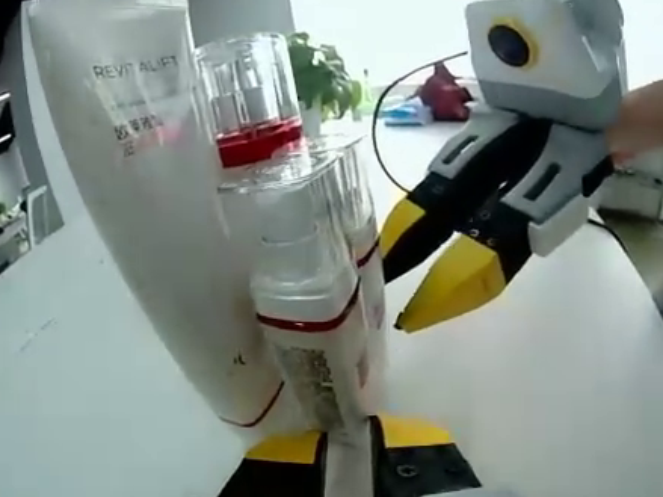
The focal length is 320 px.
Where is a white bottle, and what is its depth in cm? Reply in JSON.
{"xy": [305, 289], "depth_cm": 7.9}
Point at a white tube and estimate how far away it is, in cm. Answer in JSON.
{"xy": [114, 52], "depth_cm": 5.1}
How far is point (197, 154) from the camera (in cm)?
8.4
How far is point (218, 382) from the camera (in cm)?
10.1
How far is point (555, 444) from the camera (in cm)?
10.7
